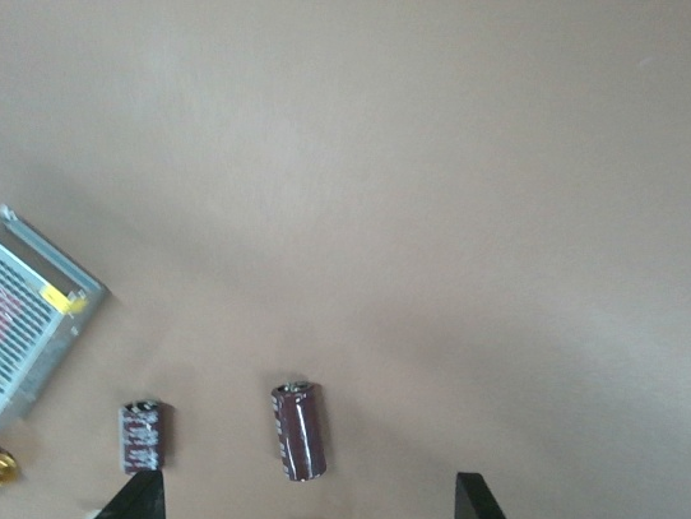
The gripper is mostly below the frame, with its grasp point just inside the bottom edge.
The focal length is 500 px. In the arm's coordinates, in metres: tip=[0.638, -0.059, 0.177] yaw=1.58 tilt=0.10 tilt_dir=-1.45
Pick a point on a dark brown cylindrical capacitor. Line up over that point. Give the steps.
Dark brown cylindrical capacitor: pixel (295, 415)
Spot straight below the gripper: (351, 374)
Error right in the picture ~ -0.037 m
Error up in the picture ~ -0.024 m
Picture right, in the arm's axes = (cos(yaw), sin(yaw)) = (cos(1.58), sin(1.58)) = (-0.009, 1.000)
Picture up, in the arm's axes = (-sin(yaw), cos(yaw)) = (-1.000, -0.009)
Move = error right * picture right + error up * picture up = -0.037 * (-0.009, 1.000) + (-0.024) * (-1.000, -0.009) = (0.024, -0.037) m
New position = tip + move = (0.638, -0.059) + (0.024, -0.037) = (0.662, -0.096) m
Distance to move = sqrt(0.024**2 + (-0.037)**2) = 0.044 m
Lined up before the move (within 0.02 m)? 0.044 >= 0.02, so no
